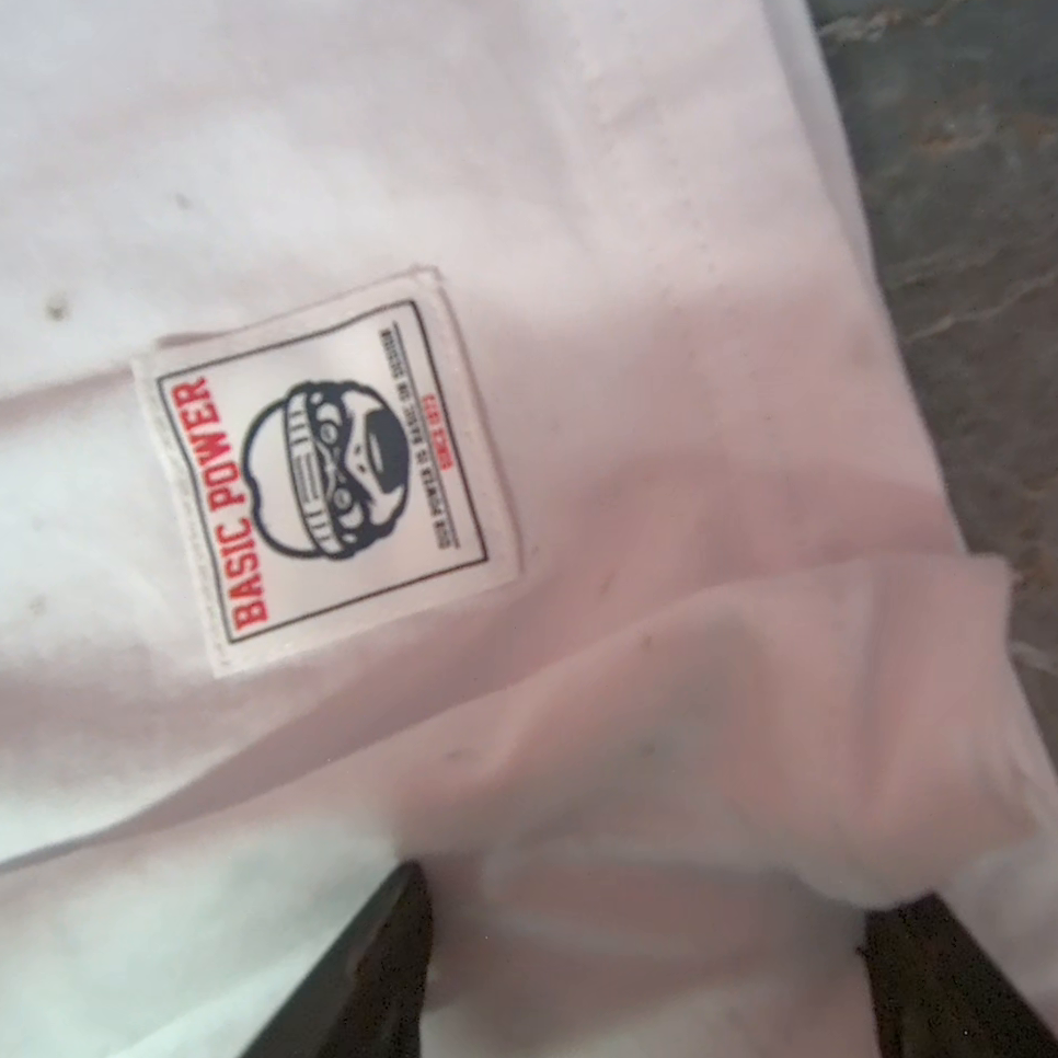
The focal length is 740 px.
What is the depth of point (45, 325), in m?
0.093
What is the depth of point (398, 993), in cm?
8.4
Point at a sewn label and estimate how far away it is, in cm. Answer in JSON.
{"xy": [342, 504], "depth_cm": 9.5}
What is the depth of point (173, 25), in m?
0.094
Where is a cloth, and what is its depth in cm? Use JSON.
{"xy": [29, 112], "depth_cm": 9.4}
